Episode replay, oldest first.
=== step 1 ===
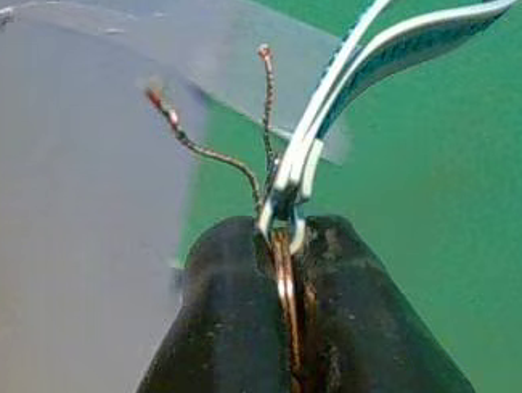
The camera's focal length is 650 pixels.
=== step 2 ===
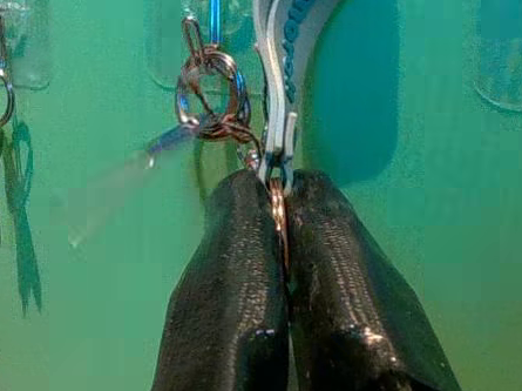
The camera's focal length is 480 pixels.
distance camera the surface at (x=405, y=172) 102 mm, roughly.
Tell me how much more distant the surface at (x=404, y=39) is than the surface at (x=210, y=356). That's about 38 mm.
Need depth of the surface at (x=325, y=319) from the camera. I'd say 65 mm.
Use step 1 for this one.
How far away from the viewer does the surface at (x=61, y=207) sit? The depth is 401 mm.
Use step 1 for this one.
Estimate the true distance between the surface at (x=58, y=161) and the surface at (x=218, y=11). Estimated: 163 mm.
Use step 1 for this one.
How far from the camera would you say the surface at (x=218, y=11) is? Roughly 281 mm.
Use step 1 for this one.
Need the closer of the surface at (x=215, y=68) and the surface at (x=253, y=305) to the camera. I'd say the surface at (x=253, y=305).
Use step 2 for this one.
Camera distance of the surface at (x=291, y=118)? 96 mm, roughly.
